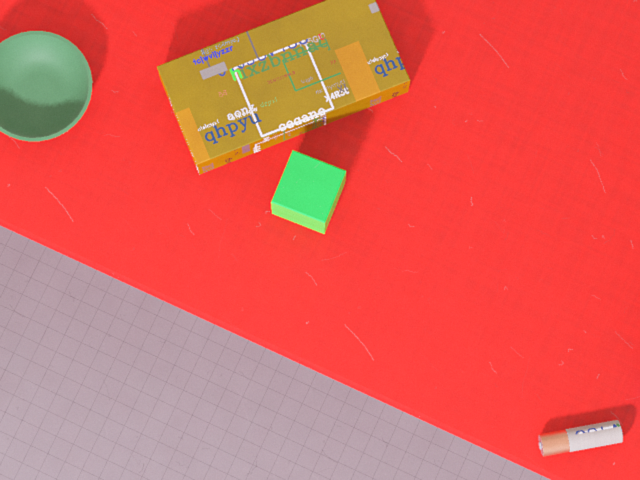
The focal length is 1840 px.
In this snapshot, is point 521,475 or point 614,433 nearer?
point 614,433

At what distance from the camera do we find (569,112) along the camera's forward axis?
1.535 meters

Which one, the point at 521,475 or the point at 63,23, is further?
the point at 521,475

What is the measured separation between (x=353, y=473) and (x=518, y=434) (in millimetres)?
621

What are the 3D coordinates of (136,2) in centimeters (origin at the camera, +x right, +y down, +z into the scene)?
(-15.5, -20.1, 155.1)

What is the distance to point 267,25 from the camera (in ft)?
4.949

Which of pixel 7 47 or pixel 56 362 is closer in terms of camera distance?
pixel 7 47

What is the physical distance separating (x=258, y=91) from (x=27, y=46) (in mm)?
199

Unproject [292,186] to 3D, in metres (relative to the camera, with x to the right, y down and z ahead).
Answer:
(-0.022, -0.043, 1.474)

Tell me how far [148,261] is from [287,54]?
0.205 metres

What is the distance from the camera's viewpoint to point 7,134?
149.8cm

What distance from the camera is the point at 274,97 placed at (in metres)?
1.497

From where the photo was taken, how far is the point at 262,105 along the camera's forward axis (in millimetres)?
1496

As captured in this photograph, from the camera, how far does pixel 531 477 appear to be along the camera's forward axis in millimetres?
2083

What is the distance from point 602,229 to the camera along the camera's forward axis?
4.975ft

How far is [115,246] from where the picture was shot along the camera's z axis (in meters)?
1.510

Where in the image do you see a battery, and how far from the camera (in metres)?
(580,438), 1.465 metres

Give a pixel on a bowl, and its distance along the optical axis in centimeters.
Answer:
(41, 85), 153.2 centimeters

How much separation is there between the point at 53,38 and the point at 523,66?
0.393 m
